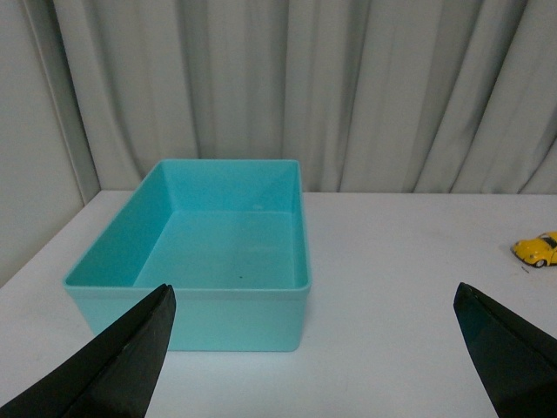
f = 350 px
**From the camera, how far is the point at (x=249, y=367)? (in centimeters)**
approx. 36.7 centimeters

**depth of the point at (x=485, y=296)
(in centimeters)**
approx. 9.2 centimeters

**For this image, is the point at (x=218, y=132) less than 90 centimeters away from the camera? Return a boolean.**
true

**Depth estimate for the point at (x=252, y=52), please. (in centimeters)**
approx. 54.1 centimeters

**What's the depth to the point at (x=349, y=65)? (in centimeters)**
approx. 55.1 centimeters

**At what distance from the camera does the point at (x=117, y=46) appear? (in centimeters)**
approx. 53.9 centimeters

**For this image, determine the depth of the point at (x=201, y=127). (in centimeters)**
approx. 60.7 centimeters

